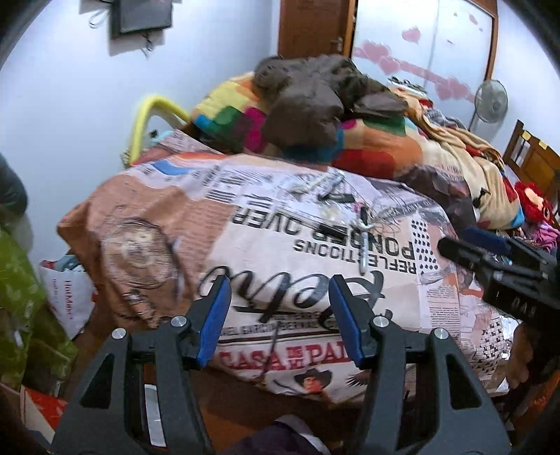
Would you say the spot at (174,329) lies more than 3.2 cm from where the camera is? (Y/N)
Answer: Y
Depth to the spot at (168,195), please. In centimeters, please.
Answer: 36.9 cm
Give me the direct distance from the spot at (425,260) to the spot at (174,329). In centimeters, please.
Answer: 38.2 cm
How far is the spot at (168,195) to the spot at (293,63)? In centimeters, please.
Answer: 57.1 cm
